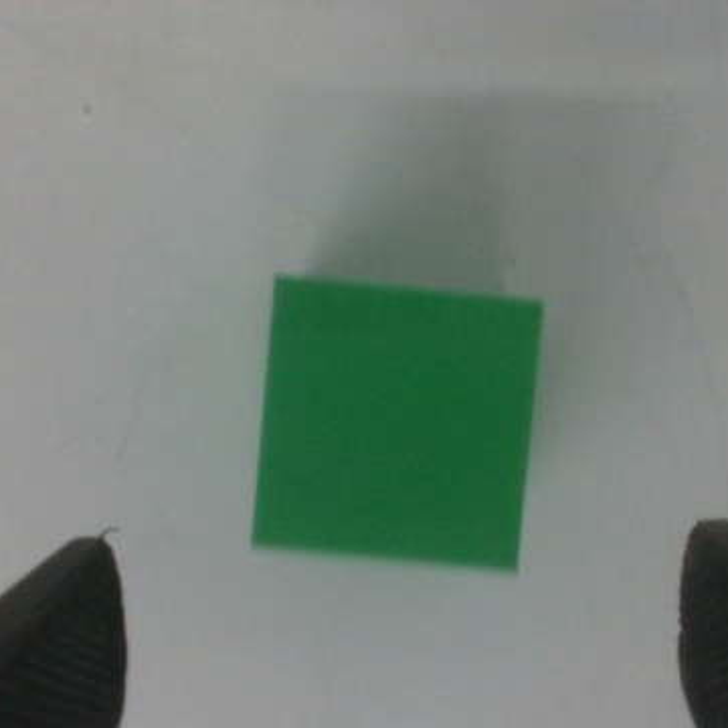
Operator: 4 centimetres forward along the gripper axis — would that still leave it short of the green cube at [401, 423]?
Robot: Yes
